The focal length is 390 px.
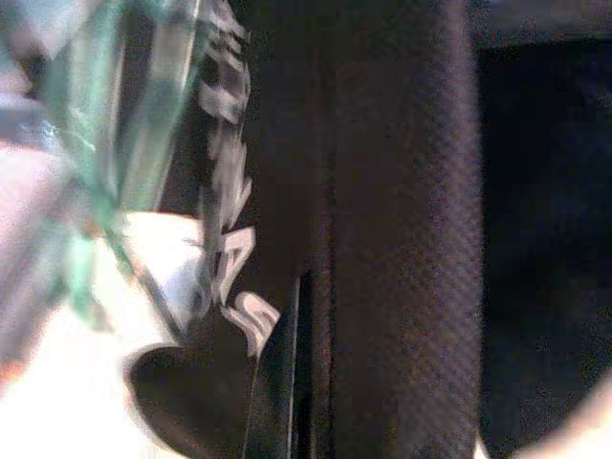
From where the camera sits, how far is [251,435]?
0.233 ft

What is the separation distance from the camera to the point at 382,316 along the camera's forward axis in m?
0.06

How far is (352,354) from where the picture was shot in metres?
0.06

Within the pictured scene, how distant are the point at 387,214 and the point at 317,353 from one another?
0.03m

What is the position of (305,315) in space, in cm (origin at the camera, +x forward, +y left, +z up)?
(7.3, 0.1, -1.6)

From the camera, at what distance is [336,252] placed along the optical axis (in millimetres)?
68

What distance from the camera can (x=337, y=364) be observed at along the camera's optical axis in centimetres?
6.6

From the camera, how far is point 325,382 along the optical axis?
0.07m

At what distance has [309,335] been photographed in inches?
2.81

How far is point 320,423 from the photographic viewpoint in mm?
65

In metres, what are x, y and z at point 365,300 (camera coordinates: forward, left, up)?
(0.063, -0.009, -0.012)

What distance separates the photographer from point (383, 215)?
0.202 feet

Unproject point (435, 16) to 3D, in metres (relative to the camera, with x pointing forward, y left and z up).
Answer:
(0.061, -0.020, 0.033)
